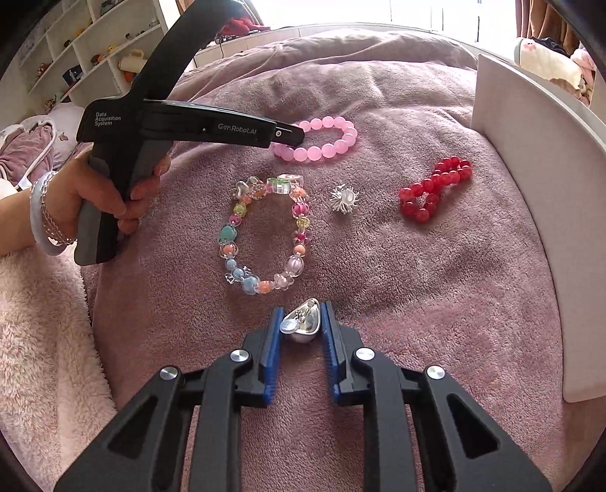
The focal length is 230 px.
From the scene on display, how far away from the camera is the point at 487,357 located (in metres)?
0.079

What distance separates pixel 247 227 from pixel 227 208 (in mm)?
27

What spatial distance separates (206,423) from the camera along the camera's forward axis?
0.144 feet

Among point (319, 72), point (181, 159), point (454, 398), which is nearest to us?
point (454, 398)

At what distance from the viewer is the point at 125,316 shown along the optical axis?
127 millimetres

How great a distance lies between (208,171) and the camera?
0.184 m

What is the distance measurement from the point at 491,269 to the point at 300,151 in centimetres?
16.7

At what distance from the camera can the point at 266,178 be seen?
173 millimetres

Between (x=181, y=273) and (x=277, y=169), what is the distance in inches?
4.20

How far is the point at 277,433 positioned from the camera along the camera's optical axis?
8.2cm

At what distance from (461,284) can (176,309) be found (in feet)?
0.548

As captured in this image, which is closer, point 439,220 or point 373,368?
point 373,368

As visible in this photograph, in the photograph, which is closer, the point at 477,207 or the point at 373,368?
the point at 373,368

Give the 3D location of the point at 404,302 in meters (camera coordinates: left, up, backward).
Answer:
(-0.052, -0.026, -0.109)

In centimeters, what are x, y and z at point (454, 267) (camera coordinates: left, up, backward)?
(-8.7, -0.9, -11.3)

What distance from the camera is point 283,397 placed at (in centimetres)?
9.3

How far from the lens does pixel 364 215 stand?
143mm
